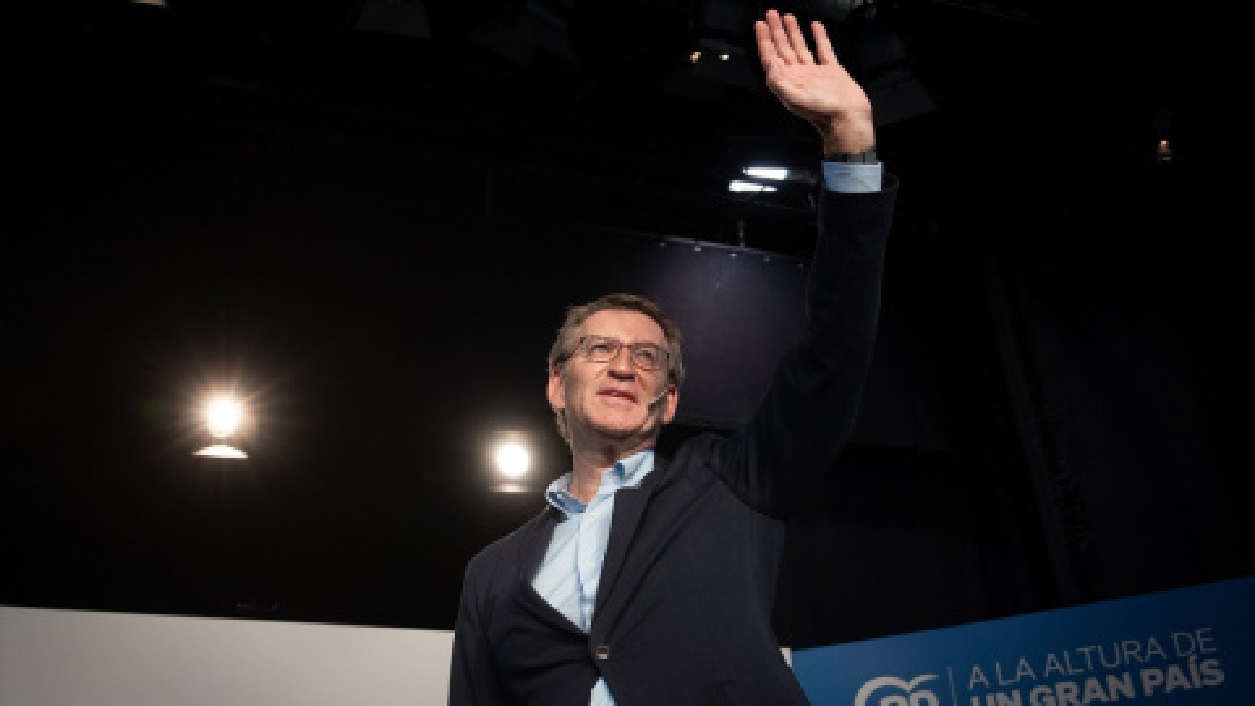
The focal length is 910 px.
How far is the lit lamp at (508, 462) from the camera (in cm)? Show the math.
Opposite edges: (511, 431), (511, 493)
True span ≈ 29.5 cm
Span in the image = 493 − 431 = 62 px
Depth = focal length × true span / span in the image = 910 × 29.5 / 62 = 433.0 cm
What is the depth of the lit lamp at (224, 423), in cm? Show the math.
Opposite edges: (221, 394), (221, 459)
True span ≈ 27.1 cm
Span in the image = 459 − 394 = 65 px
Depth = focal length × true span / span in the image = 910 × 27.1 / 65 = 379.4 cm
